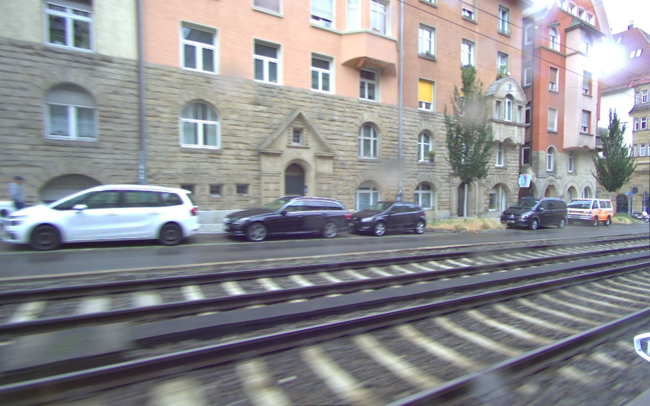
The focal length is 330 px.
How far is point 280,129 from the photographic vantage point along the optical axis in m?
16.5

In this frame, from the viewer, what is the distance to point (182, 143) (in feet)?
47.5

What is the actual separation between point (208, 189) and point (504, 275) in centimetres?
1273

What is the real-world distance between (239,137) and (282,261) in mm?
9508

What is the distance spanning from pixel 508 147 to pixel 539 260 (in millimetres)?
20744

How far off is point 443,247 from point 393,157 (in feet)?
36.3

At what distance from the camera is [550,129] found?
2975 cm

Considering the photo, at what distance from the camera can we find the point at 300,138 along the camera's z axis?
17183 millimetres

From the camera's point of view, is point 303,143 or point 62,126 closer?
point 62,126

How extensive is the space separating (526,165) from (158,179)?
2781 centimetres

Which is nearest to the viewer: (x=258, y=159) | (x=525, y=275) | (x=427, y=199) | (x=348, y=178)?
(x=525, y=275)

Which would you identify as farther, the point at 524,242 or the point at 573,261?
the point at 524,242

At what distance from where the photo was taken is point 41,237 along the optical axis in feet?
27.2

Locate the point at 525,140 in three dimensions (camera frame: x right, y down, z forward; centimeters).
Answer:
(1749, -555, 2947)

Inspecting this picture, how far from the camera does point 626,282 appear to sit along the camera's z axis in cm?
680

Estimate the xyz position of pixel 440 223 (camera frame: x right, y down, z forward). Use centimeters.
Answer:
(576, 90, 1698)

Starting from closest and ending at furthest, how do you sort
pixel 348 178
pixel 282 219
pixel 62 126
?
pixel 282 219 → pixel 62 126 → pixel 348 178

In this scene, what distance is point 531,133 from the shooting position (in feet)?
95.2

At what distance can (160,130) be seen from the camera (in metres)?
13.8

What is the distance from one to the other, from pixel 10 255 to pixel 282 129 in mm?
11256

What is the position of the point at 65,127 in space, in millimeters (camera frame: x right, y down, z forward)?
(-9970, -2868, 12699)

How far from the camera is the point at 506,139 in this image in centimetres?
2594

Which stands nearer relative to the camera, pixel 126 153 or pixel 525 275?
pixel 525 275
